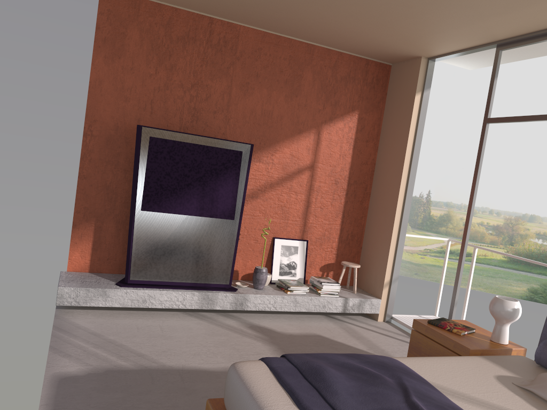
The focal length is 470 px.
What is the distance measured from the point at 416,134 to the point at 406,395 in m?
3.81

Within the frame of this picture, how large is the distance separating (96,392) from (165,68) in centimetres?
327

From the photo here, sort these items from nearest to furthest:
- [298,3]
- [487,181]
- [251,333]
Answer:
[298,3] → [251,333] → [487,181]

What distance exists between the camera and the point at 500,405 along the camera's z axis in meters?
2.46

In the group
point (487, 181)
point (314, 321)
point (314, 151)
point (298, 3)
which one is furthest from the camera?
point (487, 181)

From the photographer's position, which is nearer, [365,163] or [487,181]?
[365,163]

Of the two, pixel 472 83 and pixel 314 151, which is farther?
pixel 472 83

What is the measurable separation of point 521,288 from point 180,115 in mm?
19909

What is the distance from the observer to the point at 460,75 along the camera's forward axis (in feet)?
69.1

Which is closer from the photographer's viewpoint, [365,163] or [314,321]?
[314,321]

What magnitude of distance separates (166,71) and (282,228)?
2.21 m

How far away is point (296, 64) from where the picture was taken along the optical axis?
218 inches

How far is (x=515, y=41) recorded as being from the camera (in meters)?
4.43

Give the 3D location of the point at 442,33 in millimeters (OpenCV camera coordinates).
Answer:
(1639, -1664, 4606)

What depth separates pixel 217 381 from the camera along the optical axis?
3.51 m

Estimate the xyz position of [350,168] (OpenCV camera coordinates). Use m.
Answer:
(0.96, -0.45, 5.96)

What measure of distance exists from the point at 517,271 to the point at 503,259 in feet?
2.48

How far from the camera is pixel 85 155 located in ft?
15.8

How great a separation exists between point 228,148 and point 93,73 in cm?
154

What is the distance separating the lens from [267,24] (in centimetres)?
512

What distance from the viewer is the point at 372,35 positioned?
16.3 feet

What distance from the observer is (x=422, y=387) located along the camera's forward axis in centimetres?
249

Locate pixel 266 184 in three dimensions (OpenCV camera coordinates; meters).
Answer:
(-0.08, -0.24, 5.57)
